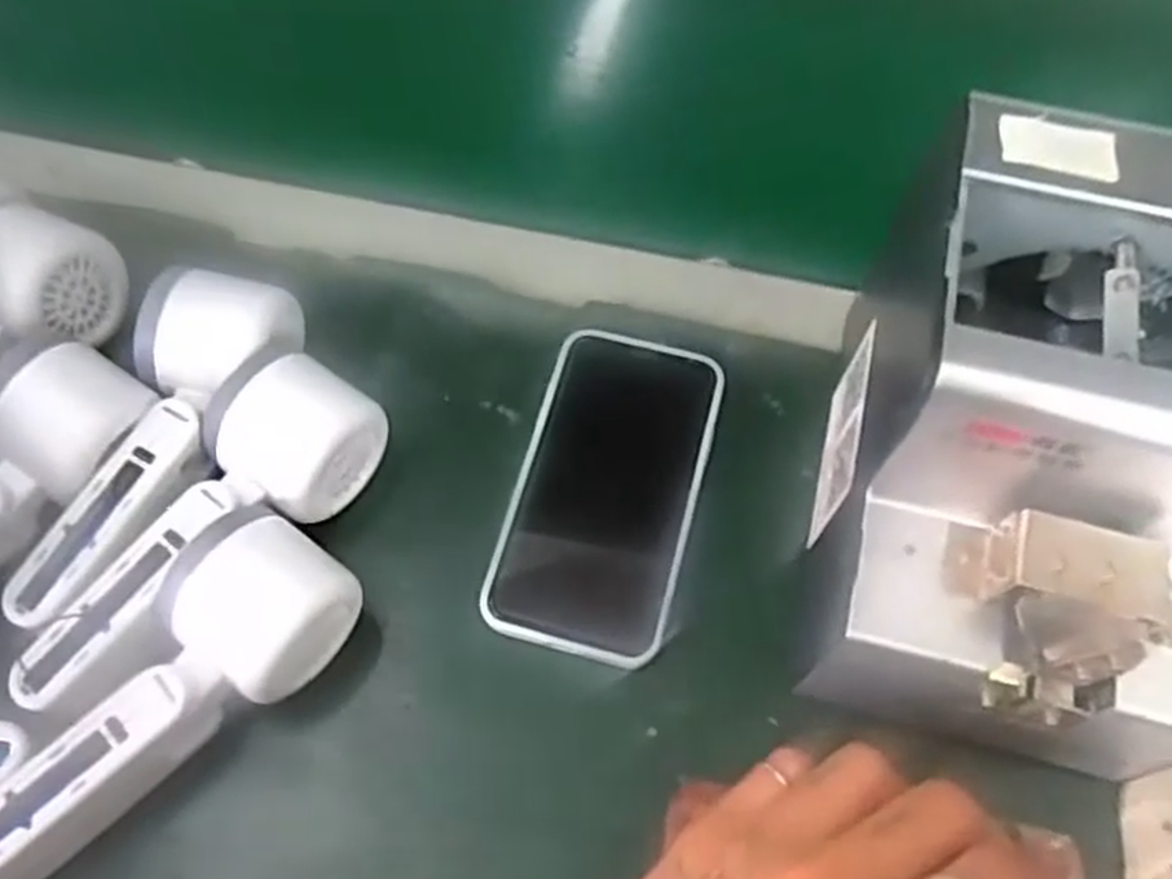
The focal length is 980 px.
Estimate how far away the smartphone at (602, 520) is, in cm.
41.6
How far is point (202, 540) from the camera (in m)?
0.355
